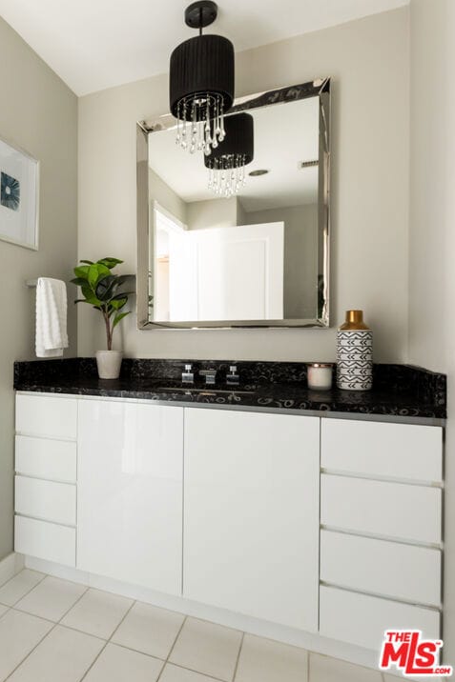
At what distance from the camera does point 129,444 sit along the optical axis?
1.37 m

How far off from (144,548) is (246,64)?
88.0 inches

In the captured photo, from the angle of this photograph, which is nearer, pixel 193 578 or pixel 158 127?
pixel 193 578

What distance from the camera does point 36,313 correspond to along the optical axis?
5.29 feet

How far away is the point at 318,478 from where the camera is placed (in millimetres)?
1136

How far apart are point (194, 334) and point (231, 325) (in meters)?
0.22

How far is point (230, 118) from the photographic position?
5.51 feet

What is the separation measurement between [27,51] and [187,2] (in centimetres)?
82

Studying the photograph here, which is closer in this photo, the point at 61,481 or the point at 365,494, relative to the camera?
the point at 365,494

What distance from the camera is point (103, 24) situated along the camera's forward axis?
1.57m

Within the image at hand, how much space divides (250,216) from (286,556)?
1.42 metres

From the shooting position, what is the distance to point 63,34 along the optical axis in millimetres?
1618

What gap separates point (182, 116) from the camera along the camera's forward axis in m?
1.54

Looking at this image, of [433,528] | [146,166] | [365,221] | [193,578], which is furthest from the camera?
[146,166]

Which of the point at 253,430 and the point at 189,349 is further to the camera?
the point at 189,349

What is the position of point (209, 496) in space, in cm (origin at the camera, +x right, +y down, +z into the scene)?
(-7, 57, 126)

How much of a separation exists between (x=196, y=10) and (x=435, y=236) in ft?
4.49

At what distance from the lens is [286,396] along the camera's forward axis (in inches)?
48.0

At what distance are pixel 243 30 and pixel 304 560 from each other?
2.21 meters

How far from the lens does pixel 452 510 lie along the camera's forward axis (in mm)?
957

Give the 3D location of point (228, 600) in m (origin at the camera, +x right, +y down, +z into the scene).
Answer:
(0.00, 0.93, 1.24)

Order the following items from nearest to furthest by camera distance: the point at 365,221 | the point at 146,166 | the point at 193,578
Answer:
the point at 193,578
the point at 365,221
the point at 146,166

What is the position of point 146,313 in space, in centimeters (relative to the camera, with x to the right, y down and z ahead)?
(-43, -14, 183)
